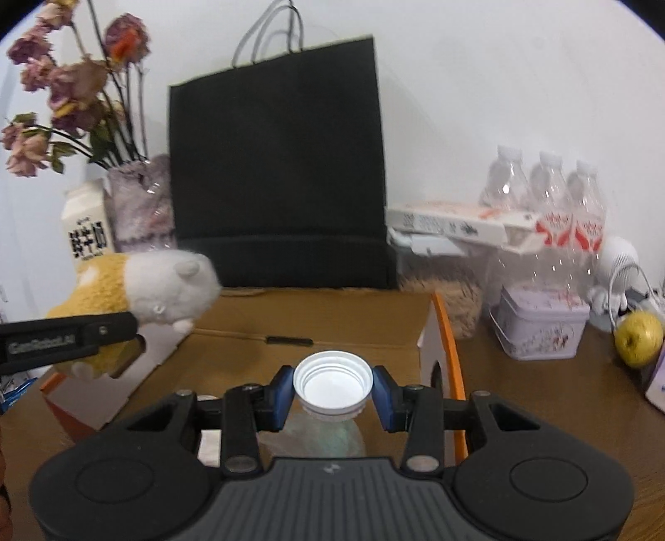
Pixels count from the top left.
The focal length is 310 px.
> How far away does the flat carton @ 453,221 sit from the point where this was shot? Answer in a sentence.
The flat carton @ 453,221 is at a depth of 26.4 centimetres.
> How distant is the flat carton @ 453,221 from the box @ 299,321? Answer in a sentence.
The direct distance between the box @ 299,321 and the flat carton @ 453,221 works out to 19.2 centimetres.
> Depth reading at the surface at 279,389? Answer in a sentence.
Relative to the camera, the surface at 279,389 sits at a depth of 10.9 centimetres.
> Depth reading at the box @ 299,321? Answer in a sentence.
In this image, the depth of the box @ 299,321 is roughly 34.0 centimetres.
> How much depth separates the surface at 522,229 from the tin @ 540,329? Answer in a sentence.
The additional distance from the camera to the tin @ 540,329, beyond the surface at 522,229, is 4.0 centimetres.
> Could you estimate how far the surface at 486,255 is from the camera? Answer in a sentence.
From the viewpoint of this photo, the surface at 486,255 is 28.2 centimetres away.
